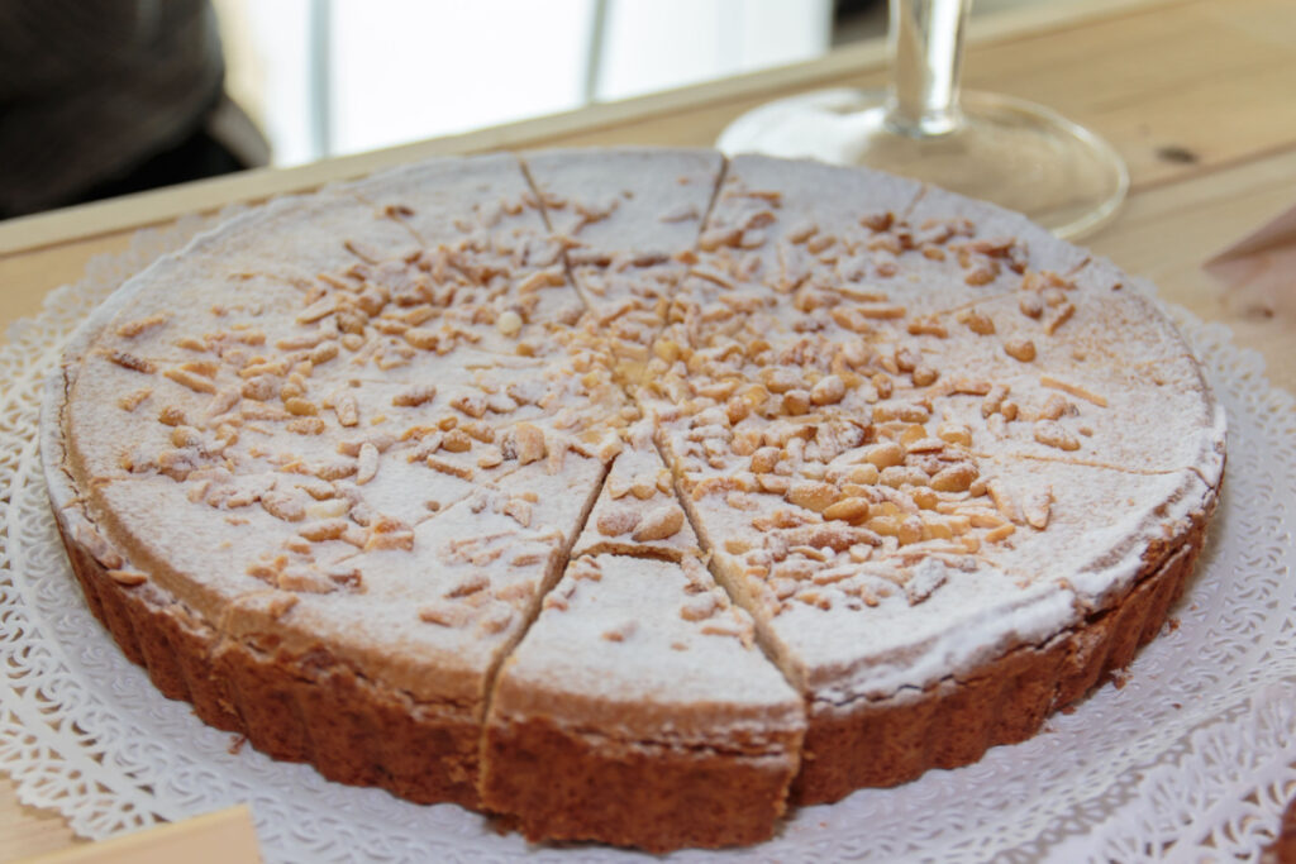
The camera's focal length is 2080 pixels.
Verify: point x=23, y=36 has smaller depth from the camera than the round cake at x=632, y=485. Answer yes or no.
=> No
The glass base at x=954, y=160 and the cake slice at x=641, y=712: which one is nearer to the camera?
=> The cake slice
Report the depth value at point x=1094, y=23.
=> 80 cm
